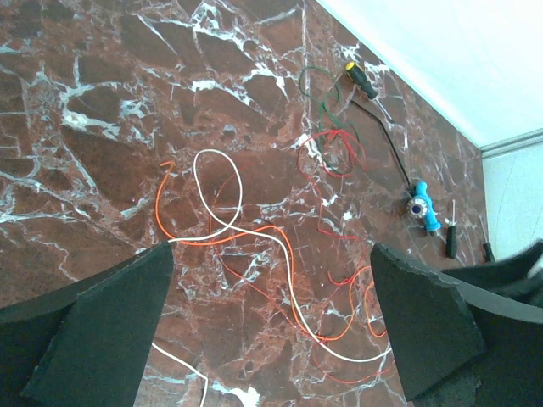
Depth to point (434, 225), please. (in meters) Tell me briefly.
The depth of point (434, 225) is 0.633 m.
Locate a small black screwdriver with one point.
(452, 242)
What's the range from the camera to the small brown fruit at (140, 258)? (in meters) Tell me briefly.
No small brown fruit in view, so I can't say.
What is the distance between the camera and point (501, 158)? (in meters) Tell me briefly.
From the lens, point (501, 158) is about 0.916 m away.
